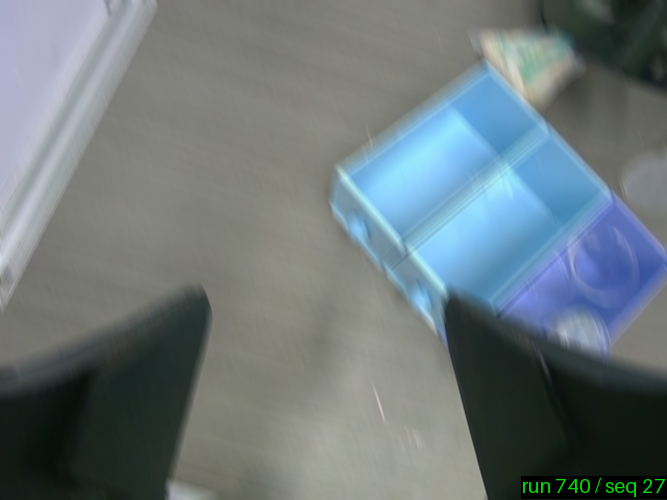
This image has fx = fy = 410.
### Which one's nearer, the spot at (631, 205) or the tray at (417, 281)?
the tray at (417, 281)

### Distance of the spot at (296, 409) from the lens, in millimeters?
approx. 331 millimeters

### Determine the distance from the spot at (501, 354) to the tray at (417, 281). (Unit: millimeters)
approx. 218 millimeters

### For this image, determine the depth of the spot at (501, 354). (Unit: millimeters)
approx. 101 millimeters

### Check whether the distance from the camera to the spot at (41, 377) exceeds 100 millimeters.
no

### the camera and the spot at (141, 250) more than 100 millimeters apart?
yes

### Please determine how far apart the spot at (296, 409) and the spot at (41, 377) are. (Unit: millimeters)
approx. 282 millimeters

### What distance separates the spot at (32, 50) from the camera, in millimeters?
approx. 369 millimeters

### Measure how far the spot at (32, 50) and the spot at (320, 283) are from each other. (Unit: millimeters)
approx. 337 millimeters

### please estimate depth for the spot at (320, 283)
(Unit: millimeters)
approx. 357 millimeters

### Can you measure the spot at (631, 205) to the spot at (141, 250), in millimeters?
approx. 473 millimeters

